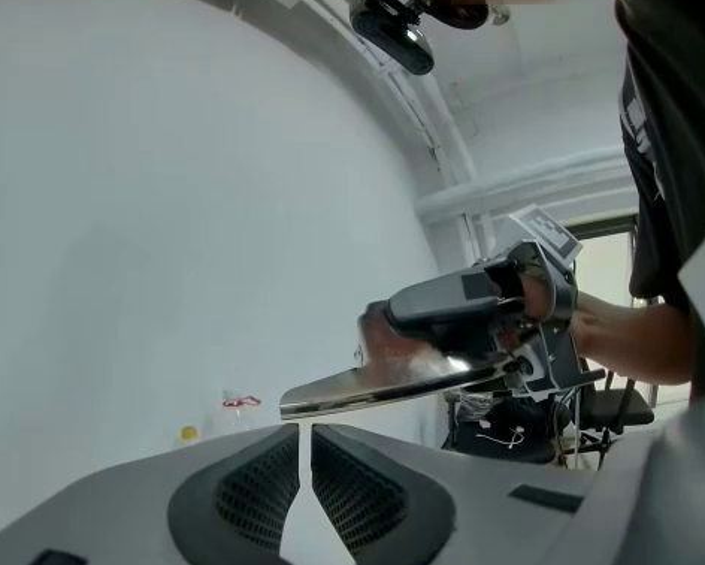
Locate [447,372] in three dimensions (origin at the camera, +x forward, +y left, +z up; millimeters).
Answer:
(150, -69, -62)

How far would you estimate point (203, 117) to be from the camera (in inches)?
14.59

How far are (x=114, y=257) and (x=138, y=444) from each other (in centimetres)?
33.7

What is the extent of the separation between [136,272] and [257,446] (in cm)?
39.1

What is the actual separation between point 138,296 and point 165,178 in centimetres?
21.5

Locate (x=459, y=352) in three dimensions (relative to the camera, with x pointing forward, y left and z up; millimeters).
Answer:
(164, -83, -51)

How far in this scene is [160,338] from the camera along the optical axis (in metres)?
0.302

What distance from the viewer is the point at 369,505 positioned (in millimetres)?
59

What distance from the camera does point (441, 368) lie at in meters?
0.151

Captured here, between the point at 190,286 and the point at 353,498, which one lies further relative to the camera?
the point at 190,286

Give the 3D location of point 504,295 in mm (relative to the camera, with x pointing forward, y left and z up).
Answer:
(161, -114, -7)

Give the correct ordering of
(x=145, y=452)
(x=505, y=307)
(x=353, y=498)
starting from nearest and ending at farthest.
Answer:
(x=353, y=498), (x=505, y=307), (x=145, y=452)

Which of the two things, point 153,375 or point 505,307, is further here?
point 153,375

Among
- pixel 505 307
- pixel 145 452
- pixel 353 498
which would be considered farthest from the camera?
pixel 145 452

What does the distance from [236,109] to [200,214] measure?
311 millimetres

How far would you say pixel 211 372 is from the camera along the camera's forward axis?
1.182 feet

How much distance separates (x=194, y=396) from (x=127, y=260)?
0.279 meters

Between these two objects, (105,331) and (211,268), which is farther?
(211,268)

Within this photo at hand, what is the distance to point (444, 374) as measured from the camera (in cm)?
14.9

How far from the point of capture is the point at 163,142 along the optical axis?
0.293 m

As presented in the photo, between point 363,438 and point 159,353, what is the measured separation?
408mm

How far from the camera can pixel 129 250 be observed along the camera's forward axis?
26.1 cm

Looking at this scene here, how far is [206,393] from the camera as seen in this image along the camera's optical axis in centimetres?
34.3
